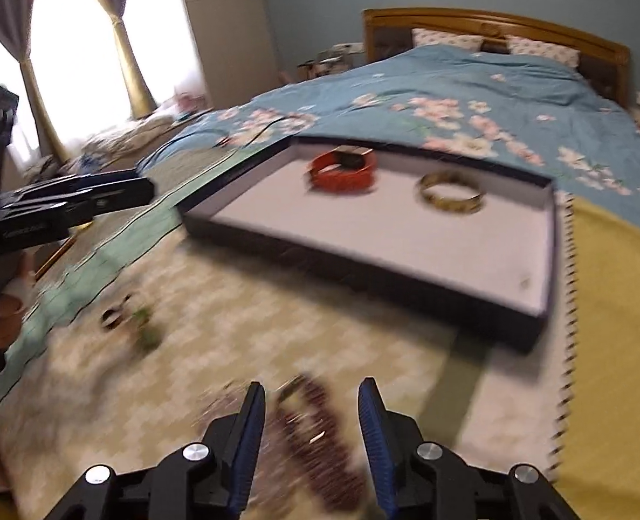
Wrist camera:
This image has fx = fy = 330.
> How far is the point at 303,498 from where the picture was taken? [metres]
0.112 m
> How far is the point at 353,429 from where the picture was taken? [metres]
0.136 m
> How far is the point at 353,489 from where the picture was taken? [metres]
0.113 m
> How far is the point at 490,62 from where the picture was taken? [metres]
1.410 m
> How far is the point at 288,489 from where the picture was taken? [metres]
0.116 m
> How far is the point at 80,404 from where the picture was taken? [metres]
0.160 m
